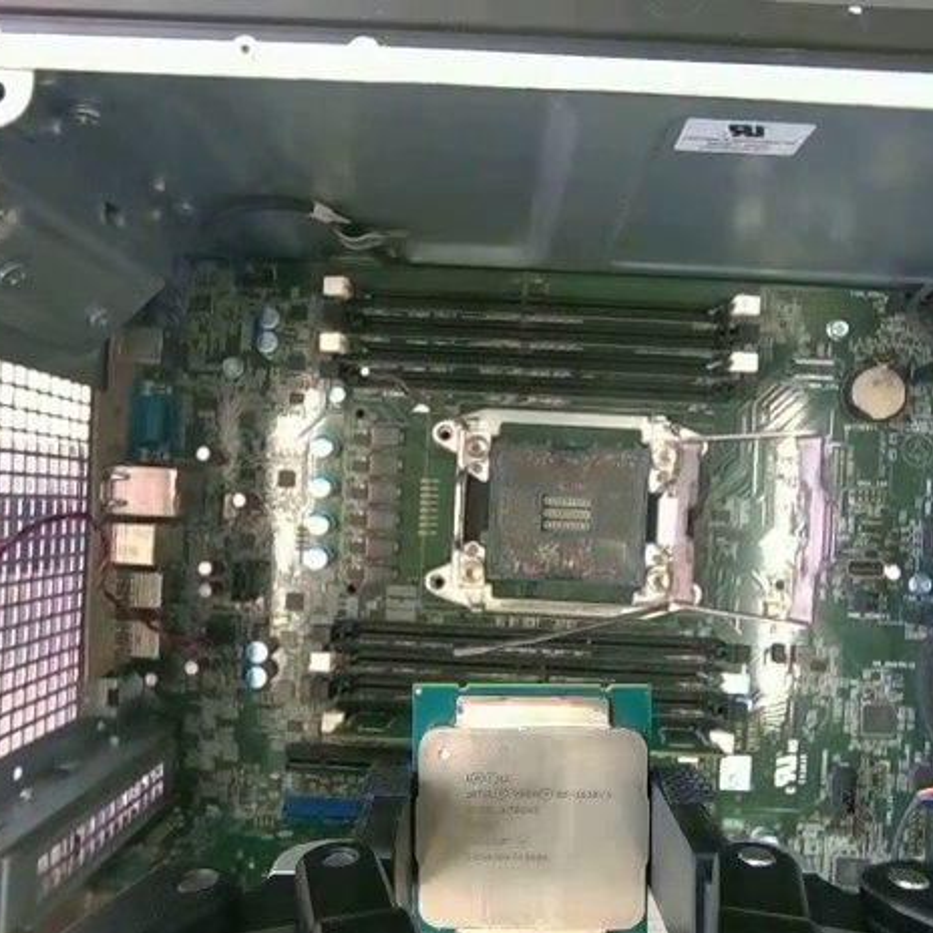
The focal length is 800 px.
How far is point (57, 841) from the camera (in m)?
0.216
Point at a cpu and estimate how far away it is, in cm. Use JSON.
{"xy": [531, 833], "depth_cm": 14.4}
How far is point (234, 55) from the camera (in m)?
0.153
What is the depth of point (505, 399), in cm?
30.2
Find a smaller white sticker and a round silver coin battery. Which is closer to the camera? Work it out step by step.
Smaller white sticker: pixel (742, 137), depth ≈ 19.3 cm
Round silver coin battery: pixel (873, 389), depth ≈ 29.6 cm
Depths: 19.3 < 29.6
Answer: smaller white sticker
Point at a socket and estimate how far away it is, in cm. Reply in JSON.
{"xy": [568, 509], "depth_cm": 30.0}
